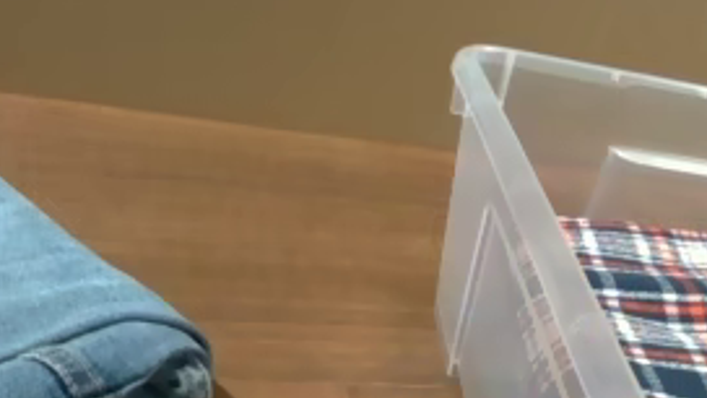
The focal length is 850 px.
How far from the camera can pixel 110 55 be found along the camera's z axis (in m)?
0.591

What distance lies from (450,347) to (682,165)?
0.522 ft

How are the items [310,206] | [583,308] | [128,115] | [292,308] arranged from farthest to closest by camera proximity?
[128,115]
[310,206]
[292,308]
[583,308]

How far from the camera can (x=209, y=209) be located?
503 millimetres

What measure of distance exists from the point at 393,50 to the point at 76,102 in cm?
21.6

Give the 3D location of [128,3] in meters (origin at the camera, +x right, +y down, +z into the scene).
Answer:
(-0.141, -0.124, 0.576)

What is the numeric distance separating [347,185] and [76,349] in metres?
0.281

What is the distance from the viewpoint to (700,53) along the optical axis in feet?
1.989

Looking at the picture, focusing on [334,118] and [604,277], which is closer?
[604,277]

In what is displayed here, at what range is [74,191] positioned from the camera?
499 mm

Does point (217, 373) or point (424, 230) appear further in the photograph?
point (424, 230)

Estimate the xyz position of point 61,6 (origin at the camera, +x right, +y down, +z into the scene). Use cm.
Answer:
(-18.3, -12.1, 57.5)

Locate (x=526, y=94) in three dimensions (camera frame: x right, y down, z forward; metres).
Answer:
(0.086, -0.051, 0.416)

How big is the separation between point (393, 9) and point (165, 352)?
0.340 meters

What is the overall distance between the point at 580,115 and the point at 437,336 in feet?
0.440

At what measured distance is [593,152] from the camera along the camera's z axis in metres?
0.433

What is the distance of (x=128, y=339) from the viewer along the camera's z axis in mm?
312

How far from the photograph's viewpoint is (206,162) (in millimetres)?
555

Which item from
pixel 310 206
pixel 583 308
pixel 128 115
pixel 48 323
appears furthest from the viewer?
pixel 128 115

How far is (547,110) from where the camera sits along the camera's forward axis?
42.0 centimetres

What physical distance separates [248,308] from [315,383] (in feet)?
0.205

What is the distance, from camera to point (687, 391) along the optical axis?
1.015 feet

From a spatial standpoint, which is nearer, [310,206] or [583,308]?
[583,308]
